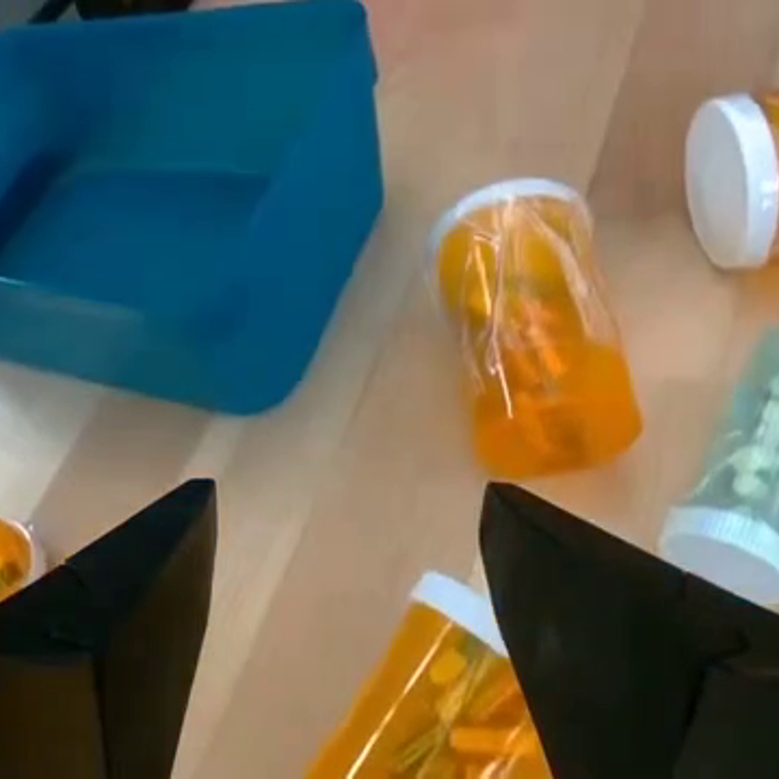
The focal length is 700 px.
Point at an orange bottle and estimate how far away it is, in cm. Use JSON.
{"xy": [555, 410], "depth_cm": 16.3}
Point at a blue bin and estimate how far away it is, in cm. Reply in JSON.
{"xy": [107, 213], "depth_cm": 31.1}
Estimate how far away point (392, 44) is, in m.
0.320
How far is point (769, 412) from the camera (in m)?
0.161
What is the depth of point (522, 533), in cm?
9.0
